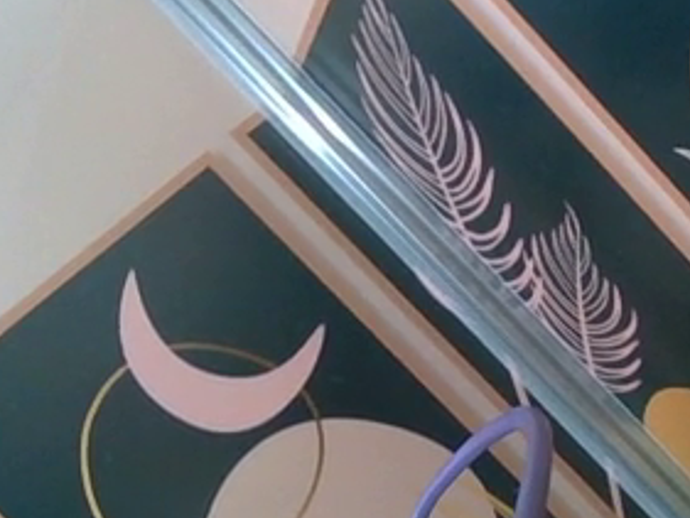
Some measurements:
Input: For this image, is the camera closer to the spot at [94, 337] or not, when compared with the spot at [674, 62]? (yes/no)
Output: no
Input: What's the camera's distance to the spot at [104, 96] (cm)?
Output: 85.2
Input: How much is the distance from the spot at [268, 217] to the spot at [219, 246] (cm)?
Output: 5.0
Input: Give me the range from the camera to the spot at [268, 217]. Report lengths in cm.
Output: 85.5
